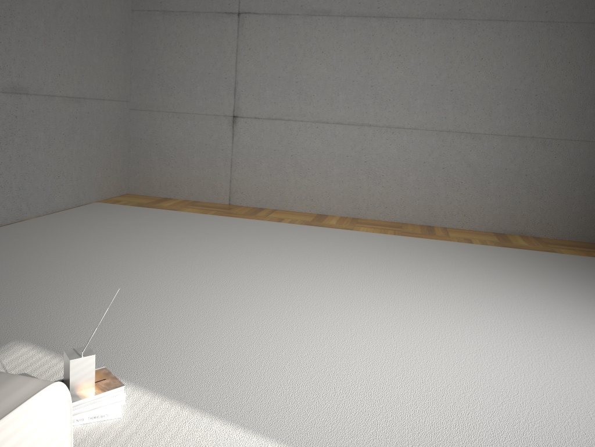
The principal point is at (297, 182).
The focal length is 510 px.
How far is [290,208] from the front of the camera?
625cm

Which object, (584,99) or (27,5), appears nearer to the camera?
(27,5)

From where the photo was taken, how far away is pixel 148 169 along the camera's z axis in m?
6.59

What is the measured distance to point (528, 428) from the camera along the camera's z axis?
203cm

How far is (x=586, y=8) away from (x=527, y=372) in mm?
4368

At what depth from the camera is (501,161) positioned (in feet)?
18.6

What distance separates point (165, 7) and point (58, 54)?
1.62m

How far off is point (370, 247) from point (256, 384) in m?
2.66

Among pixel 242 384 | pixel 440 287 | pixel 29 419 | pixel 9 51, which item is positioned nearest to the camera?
pixel 29 419

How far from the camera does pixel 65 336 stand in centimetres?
255

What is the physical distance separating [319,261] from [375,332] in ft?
4.41

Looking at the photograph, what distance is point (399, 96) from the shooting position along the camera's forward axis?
5835 millimetres

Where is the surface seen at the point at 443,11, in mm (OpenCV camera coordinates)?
(1603, -1866, 5634)

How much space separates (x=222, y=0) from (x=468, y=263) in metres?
4.10

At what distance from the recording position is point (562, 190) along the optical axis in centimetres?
559

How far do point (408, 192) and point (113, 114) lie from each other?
11.9 feet

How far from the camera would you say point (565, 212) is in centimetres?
561

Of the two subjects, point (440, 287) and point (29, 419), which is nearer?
point (29, 419)

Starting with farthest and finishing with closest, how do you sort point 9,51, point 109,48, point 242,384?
1. point 109,48
2. point 9,51
3. point 242,384

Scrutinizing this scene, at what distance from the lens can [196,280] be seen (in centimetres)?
351

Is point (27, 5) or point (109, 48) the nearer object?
point (27, 5)

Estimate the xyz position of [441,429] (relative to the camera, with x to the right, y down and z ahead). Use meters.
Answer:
(0.56, 0.95, 1.98)

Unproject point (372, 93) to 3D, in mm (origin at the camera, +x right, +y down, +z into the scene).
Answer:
(863, -1019, 5894)
